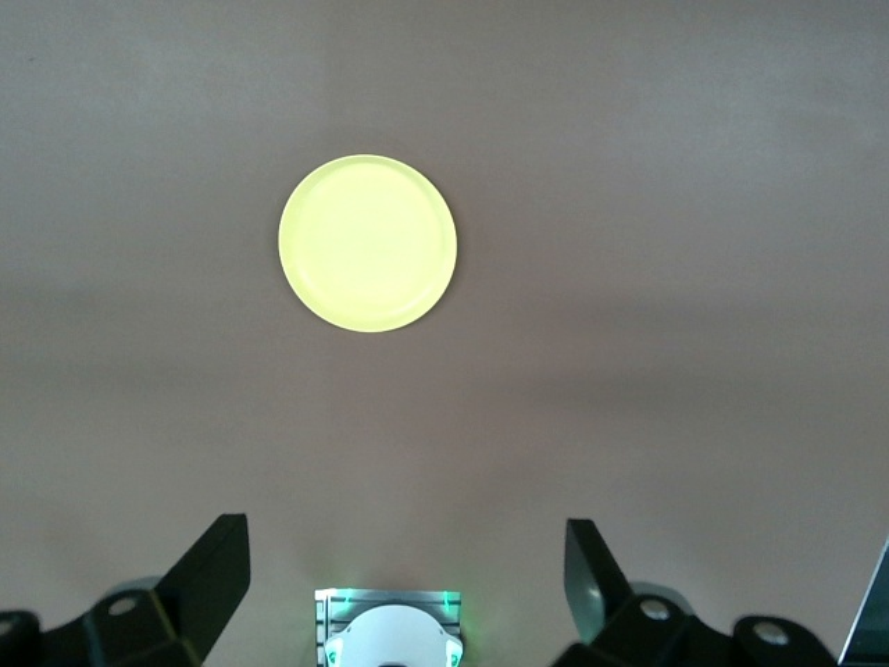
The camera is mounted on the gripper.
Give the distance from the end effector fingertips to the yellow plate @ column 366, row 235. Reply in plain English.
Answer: About 44.6 cm from the yellow plate @ column 366, row 235.
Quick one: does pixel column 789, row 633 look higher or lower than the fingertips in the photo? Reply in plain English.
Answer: In the photo, pixel column 789, row 633 appears lower than the fingertips.
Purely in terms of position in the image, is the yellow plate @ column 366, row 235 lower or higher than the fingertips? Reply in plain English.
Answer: In the image, the yellow plate @ column 366, row 235 appears higher than the fingertips.
